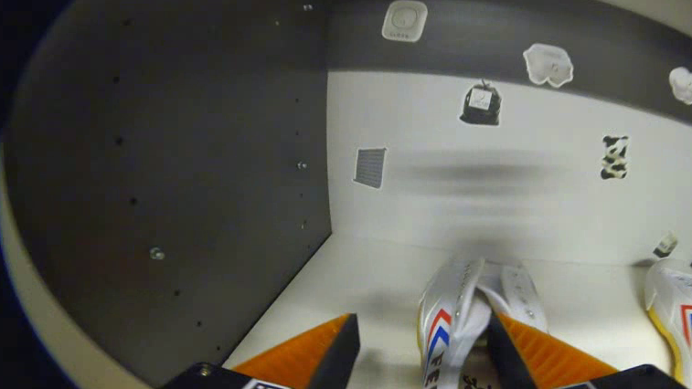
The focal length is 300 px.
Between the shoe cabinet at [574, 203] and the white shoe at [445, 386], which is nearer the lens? the white shoe
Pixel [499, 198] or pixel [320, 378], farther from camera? pixel [499, 198]
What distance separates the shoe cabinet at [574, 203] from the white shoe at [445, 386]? 24 centimeters
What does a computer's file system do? It organizes how files are stored and found on a drive.
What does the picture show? A gripper with orange pads reaches toward white shoes inside a compartment with small pictures stuck on its back wall.
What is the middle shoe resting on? It is resting on the white floor of the compartment.
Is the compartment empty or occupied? Occupied
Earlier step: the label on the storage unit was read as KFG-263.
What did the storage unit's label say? KFG-263
